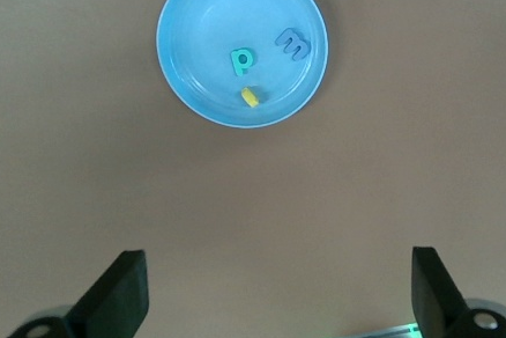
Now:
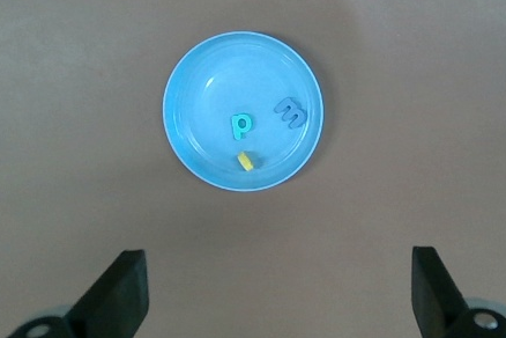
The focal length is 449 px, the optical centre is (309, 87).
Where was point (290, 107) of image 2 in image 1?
[292, 38]
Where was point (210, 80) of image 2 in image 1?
[204, 15]
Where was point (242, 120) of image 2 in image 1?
[242, 56]
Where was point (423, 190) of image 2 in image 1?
[432, 114]
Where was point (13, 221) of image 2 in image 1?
[21, 169]
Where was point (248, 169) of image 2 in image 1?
[253, 105]
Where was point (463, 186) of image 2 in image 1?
[473, 108]
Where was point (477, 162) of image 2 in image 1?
[488, 84]
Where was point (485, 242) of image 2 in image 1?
[494, 160]
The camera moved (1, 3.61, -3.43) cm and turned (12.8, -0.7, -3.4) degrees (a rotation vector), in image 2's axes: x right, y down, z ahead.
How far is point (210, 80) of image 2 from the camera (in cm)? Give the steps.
Match in image 1: (204, 15)
Lens distortion: small
Corrected for the turn = (204, 15) rotated by (-12.8, 0.7, 3.4) degrees = (212, 110)
Shift in y = 110 - 80 = 30 px
Pixels from centre = 110 - 87 = 23 px
Depth = (focal length * move down - pixels from centre * move ahead) / shift = (449 * 3.61 - 23 * (-3.43)) / 30 = (1620.89 - (-78.89)) / 30 = 1699.78 / 30 = 56.7 cm
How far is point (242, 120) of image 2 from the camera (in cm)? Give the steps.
Match in image 1: (242, 56)
Lens distortion: small
Corrected for the turn = (242, 56) rotated by (-12.8, 0.7, 3.4) degrees = (246, 153)
Shift in y = 153 - 120 = 33 px
Pixels from centre = 153 - 87 = 66 px
Depth = (focal length * move down - pixels from centre * move ahead) / shift = (449 * 3.61 - 66 * (-3.43)) / 33 = (1620.89 - (-226.38)) / 33 = 1847.27 / 33 = 56.0 cm
